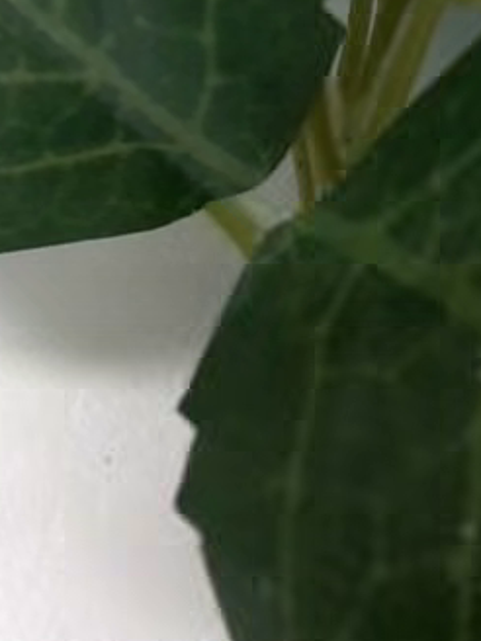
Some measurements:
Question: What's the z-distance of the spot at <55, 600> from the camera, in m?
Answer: Around 0.114 meters.

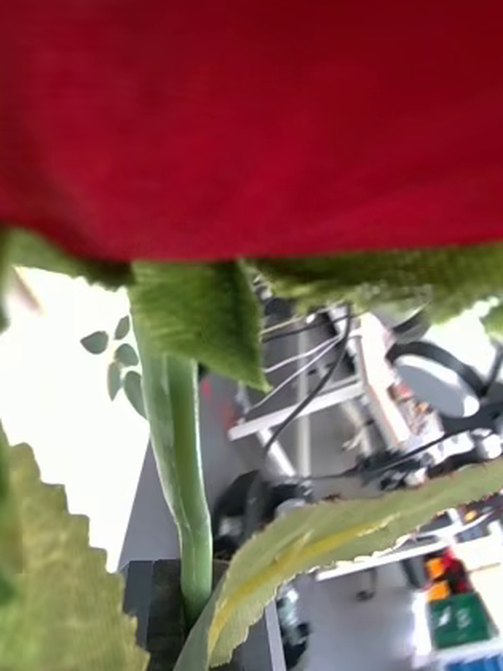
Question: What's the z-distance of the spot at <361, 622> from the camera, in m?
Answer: Around 3.868 meters.

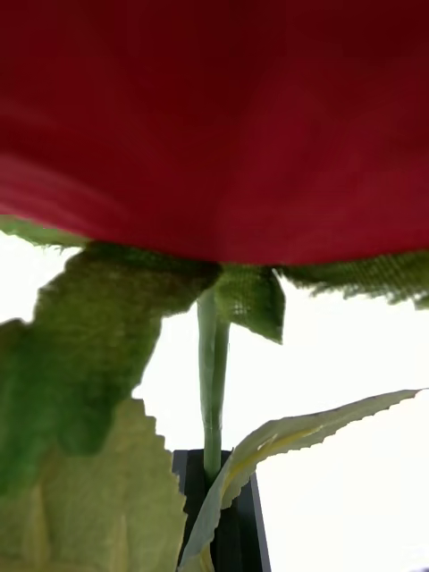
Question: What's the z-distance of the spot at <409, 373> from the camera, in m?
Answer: Around 0.197 meters.

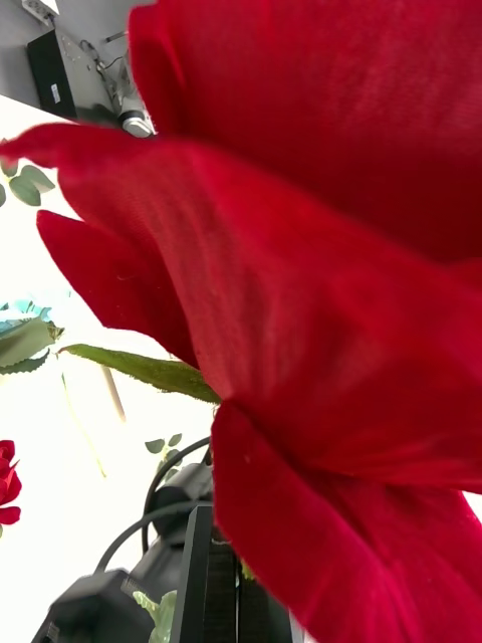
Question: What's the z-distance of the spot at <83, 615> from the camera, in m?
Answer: Around 0.161 meters.

